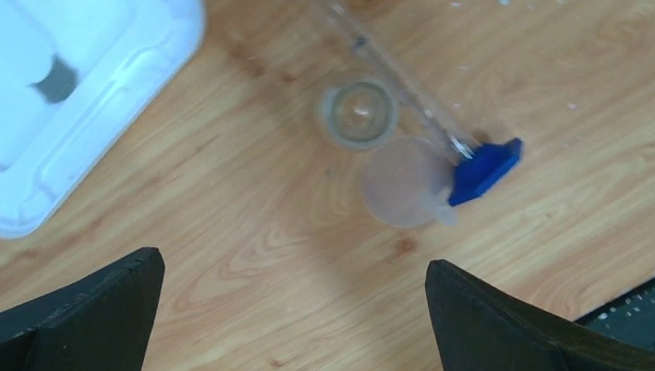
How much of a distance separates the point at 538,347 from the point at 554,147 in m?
0.273

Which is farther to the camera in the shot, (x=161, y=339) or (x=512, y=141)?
(x=161, y=339)

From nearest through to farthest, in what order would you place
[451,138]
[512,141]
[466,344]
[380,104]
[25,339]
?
[25,339] < [466,344] < [380,104] < [512,141] < [451,138]

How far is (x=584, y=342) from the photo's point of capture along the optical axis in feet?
0.274

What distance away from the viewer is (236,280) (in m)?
0.330

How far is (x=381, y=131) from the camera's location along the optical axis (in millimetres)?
274

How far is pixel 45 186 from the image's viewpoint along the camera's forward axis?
0.307 m

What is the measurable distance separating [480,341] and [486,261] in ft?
0.798

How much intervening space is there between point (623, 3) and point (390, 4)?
0.147m

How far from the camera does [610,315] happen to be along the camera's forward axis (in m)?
0.347

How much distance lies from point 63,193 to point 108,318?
24.5 cm

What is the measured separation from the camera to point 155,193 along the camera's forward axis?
31.7 centimetres

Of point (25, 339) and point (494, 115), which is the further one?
point (494, 115)

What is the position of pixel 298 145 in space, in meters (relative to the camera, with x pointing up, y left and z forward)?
(0.027, 0.020, 0.316)

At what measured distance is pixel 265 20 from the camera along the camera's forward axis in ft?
0.988

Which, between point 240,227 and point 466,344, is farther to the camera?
point 240,227

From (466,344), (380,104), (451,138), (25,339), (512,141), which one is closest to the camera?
(25,339)

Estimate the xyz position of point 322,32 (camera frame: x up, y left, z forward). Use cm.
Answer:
(9.8, 0.4, 30.4)

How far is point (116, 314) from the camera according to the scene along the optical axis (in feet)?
0.352

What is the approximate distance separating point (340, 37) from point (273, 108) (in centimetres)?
6.3

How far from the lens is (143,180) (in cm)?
31.5

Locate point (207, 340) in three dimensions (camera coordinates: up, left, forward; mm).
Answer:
(-116, 90, 337)
